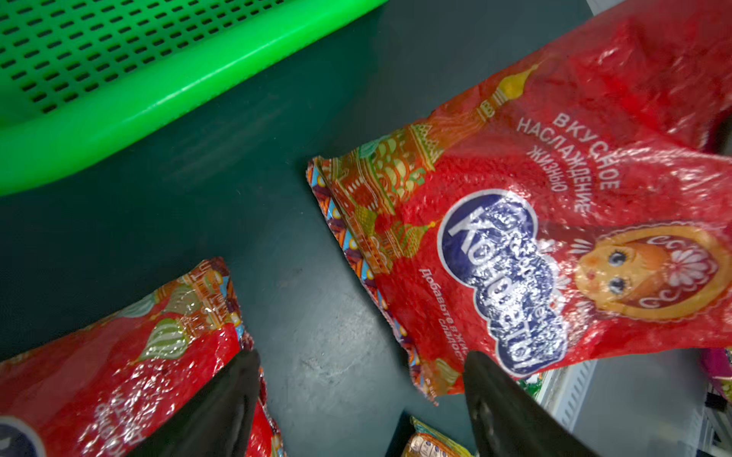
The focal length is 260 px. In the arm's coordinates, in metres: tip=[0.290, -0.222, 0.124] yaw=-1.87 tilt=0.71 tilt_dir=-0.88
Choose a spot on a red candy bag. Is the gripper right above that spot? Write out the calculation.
Red candy bag: pixel (555, 205)
Going straight down, the gripper lands at: (301, 308)
Gap right in the picture ≈ 0.111 m
Gap up in the picture ≈ 0.063 m
Picture right, in the arm's axes = (cos(yaw), sin(yaw)) = (cos(-1.87), sin(-1.87)) = (-0.295, -0.956)
Picture up, in the arm's axes = (-sin(yaw), cos(yaw)) = (0.956, -0.295)
Move = gap right × picture right + gap up × picture up = 0.111 × (-0.295, -0.956) + 0.063 × (0.956, -0.295) = (0.027, -0.125) m
Target = tip + move = (0.290, -0.222) + (0.027, -0.125) = (0.317, -0.347) m
Length of the move = √(0.027² + (-0.125)²) = 0.128 m
Lined up (within 0.02 m)? 0.128 ≥ 0.02, so no
